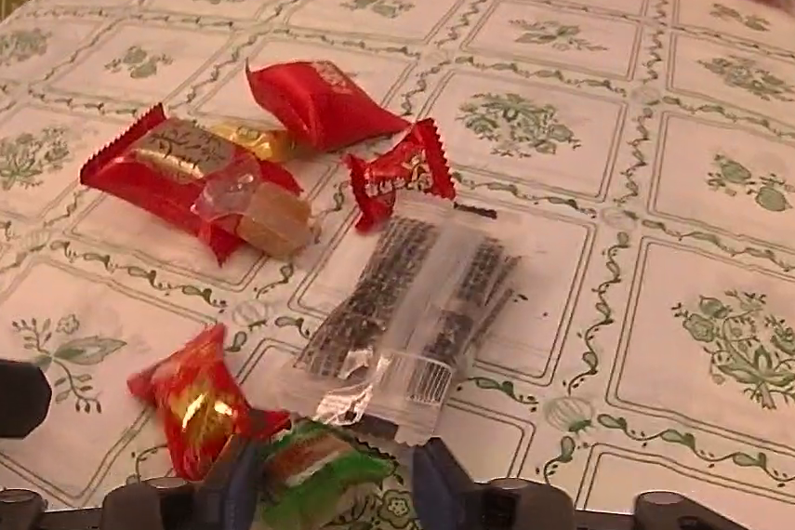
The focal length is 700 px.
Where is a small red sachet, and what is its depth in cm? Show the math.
Pixel: (398, 181)
Endpoints: (352, 191), (445, 156)
Size in the image = √((445 − 352)² + (191 − 156)²) = 99 px
Physical size ≈ 3.6 cm
Depth = focal length × physical size / size in the image = 700 × 3.6 / 99 = 25.5 cm
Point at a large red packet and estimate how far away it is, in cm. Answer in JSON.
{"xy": [187, 184], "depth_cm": 23.4}
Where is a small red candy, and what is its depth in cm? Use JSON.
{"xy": [201, 400], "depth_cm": 17.3}
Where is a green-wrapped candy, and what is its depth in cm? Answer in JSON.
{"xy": [322, 470], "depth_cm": 16.3}
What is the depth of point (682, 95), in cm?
28.7
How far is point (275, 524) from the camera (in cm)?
16.6
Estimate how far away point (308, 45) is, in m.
0.345
